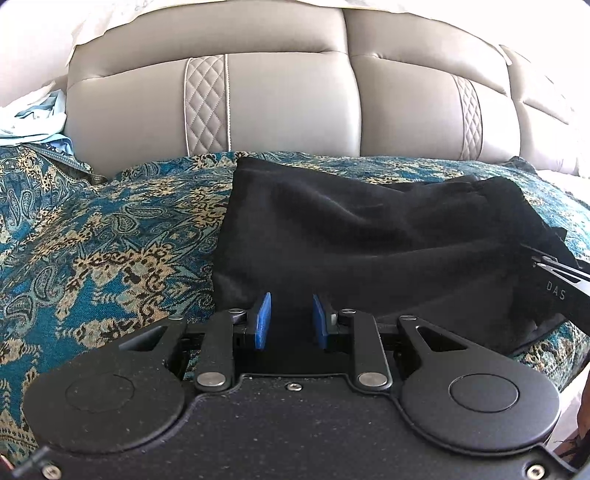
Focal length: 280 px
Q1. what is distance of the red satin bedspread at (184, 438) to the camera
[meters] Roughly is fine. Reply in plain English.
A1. I can't find the red satin bedspread in this picture.

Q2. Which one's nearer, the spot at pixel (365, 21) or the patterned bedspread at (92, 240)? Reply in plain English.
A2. The patterned bedspread at (92, 240) is closer to the camera.

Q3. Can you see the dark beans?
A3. No

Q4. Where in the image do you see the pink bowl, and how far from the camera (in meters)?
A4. I don't see the pink bowl anywhere in the frame.

